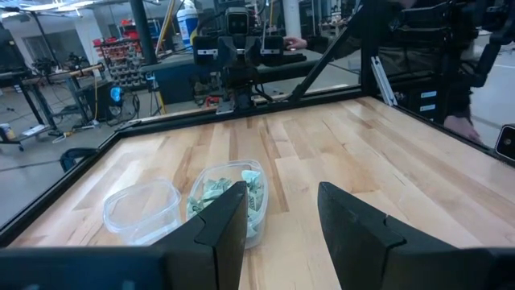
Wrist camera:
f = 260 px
Operator: To line the hand up with the container at 142,212, how far left or right, and how far up or down?
[A] 19 centimeters right / 18 centimeters down [B] 19 centimeters right / 18 centimeters up [C] 19 centimeters left / 18 centimeters up [D] 19 centimeters left / 18 centimeters down
Robot: [D]
Operator: In the direction the fingers point, how far is the container at 142,212 ahead of the jaws?
[A] 108 centimeters [B] 25 centimeters [C] 40 centimeters [D] 66 centimeters
Robot: [B]
